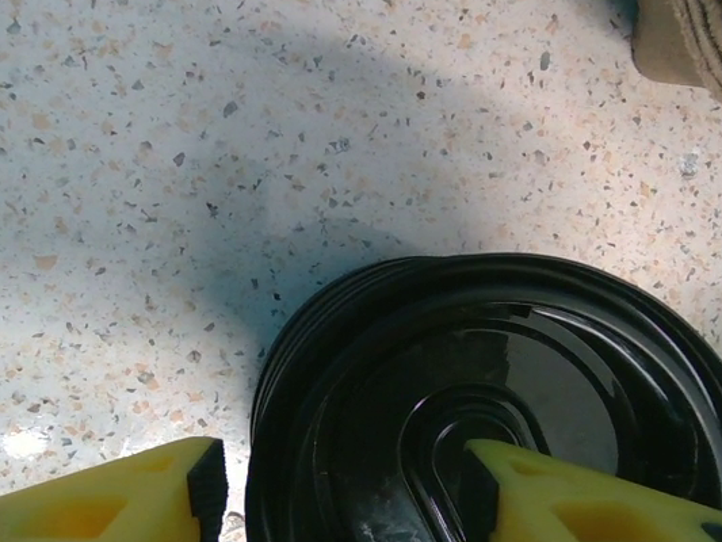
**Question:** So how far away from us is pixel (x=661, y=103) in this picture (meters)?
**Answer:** 0.174 meters

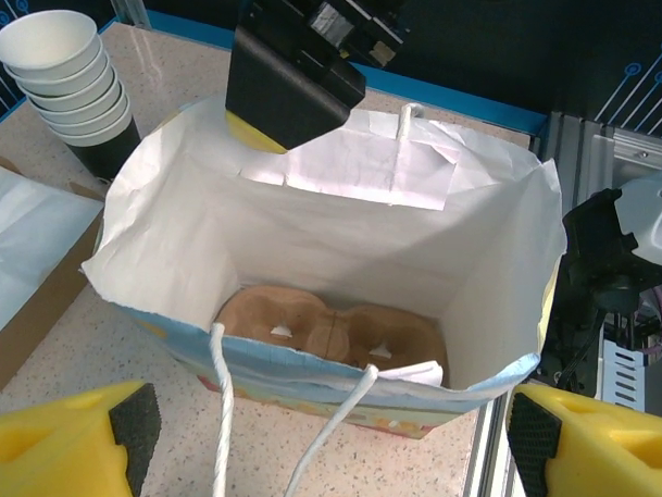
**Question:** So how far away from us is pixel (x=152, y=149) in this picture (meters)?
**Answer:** 0.231 meters

